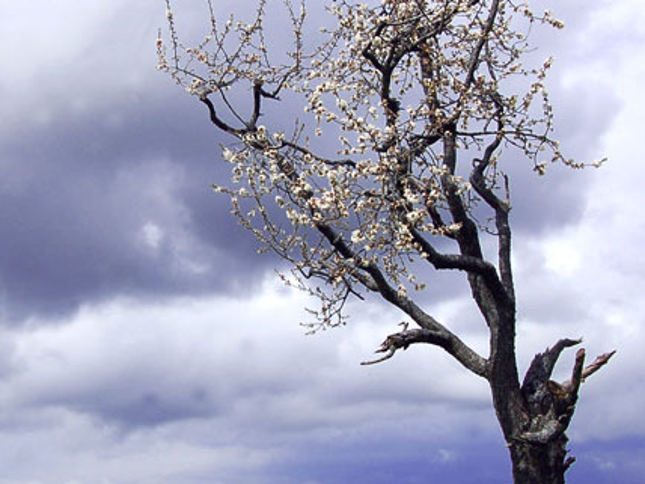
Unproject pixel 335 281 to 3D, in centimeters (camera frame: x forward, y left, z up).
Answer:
(2321, -26, -88)

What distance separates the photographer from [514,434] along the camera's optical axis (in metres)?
23.1

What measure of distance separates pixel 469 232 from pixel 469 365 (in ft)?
10.1

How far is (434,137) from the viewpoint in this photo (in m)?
24.3

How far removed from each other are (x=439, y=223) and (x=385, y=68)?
158 inches

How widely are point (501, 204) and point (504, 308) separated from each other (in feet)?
8.76

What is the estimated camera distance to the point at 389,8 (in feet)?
82.3

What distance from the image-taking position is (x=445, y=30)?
1004 inches

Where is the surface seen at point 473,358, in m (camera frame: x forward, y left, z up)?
(23.88, -3.41, -2.64)

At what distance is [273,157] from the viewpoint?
24.3 m

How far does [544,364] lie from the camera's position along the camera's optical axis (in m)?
23.8

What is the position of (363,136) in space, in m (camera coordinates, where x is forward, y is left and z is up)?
(24.08, -0.95, 2.51)

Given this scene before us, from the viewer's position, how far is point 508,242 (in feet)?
80.5

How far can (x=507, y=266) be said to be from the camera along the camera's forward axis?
24.2 metres

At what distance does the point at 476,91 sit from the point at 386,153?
2879mm

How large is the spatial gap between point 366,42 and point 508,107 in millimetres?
3860

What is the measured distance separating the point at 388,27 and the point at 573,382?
9.26m

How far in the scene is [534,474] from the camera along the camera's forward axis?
22867mm
